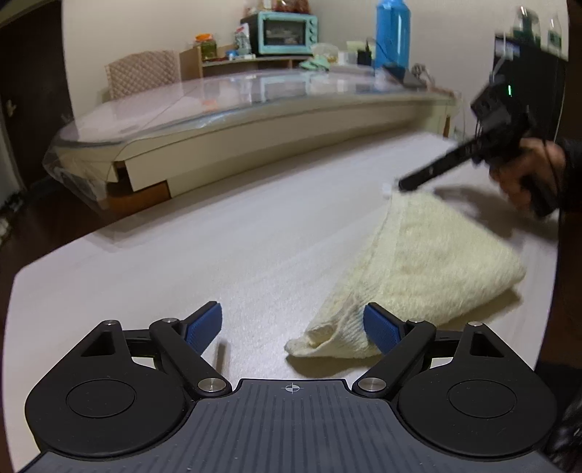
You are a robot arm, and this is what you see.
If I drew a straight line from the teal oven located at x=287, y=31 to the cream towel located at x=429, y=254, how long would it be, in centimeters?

Roughly 180.3 cm

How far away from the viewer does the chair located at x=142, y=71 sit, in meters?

Roughly 1.139 m

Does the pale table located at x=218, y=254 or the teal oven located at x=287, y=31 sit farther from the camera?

The teal oven

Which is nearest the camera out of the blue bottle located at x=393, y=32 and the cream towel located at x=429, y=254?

The cream towel

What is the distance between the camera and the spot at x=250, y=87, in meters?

Roughly 0.474 m

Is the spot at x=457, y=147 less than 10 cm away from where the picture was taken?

No

